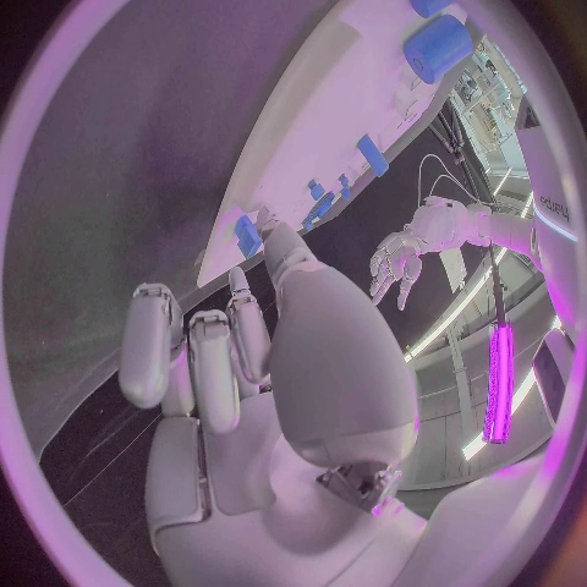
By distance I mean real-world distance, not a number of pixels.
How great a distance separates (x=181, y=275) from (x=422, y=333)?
4.688 ft

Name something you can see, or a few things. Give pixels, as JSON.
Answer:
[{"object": "small blue peg", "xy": [248, 234]}]

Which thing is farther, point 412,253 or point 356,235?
point 356,235

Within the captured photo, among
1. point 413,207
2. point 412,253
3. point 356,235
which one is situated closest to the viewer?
point 412,253

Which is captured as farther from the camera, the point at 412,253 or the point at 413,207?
the point at 413,207

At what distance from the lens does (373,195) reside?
0.663m

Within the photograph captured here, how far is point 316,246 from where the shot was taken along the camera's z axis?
968 mm

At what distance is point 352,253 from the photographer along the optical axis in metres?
0.945

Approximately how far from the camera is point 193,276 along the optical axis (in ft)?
0.537

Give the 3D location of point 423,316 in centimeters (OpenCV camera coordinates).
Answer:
(99.6, 13.7, 96.3)

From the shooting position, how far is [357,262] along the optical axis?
954 mm

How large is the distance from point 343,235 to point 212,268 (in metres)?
0.888

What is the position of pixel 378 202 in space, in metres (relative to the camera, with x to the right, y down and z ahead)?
(0.426, -0.341, 0.663)

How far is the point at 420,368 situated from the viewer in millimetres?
2127

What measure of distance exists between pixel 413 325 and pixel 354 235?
71.1cm

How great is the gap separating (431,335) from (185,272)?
9.255ft

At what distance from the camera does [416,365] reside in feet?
7.097

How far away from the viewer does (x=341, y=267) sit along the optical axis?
0.973 metres
